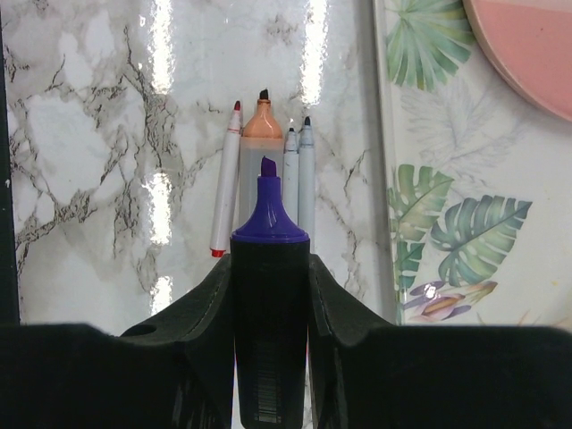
> Which one is closer up, the point at 153,399 or the point at 174,223? Reply in plain English.
The point at 153,399 is closest.
> the camera and the point at 247,415 less than 32 centimeters apart?
yes
> I need to know if the point at 463,57 is closer than 30 centimeters to the camera.
yes
> Has the point at 354,278 got more than 40 centimeters of space between it and the camera?
no
